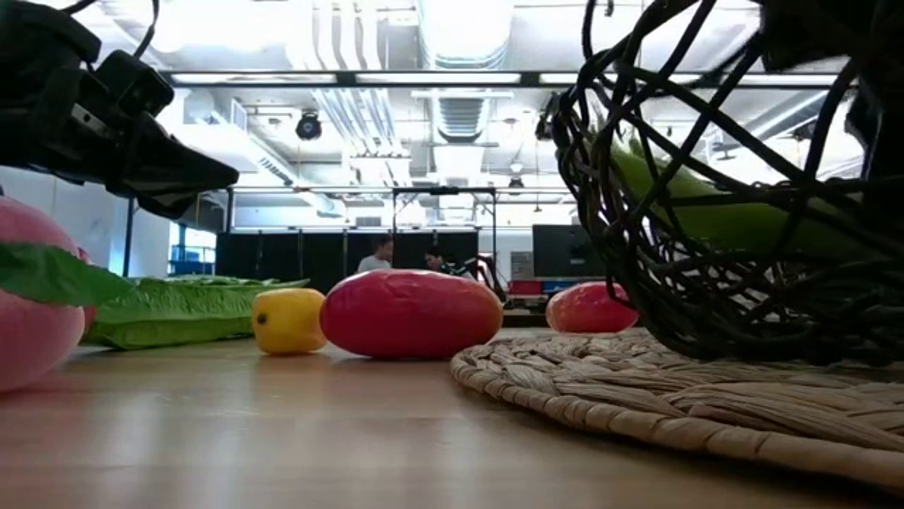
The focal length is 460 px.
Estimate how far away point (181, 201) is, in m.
0.472
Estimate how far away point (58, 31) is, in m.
0.382
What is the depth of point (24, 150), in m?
0.364
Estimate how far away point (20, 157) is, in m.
0.368
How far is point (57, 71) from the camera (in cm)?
30.4
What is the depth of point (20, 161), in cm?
37.2
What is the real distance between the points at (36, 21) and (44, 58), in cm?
2.9
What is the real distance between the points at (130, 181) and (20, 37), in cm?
15.1
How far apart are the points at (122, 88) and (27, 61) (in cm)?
7.4
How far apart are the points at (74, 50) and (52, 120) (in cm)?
14.7
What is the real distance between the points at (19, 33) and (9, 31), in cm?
0.8
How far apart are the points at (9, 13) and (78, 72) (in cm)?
15.1
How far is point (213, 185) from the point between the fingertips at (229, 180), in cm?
1.3
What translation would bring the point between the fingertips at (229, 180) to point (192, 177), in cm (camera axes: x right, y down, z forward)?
-2.4, 0.0, -1.3
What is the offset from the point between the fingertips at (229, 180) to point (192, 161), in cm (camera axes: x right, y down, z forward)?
-2.5, -1.3, -1.2
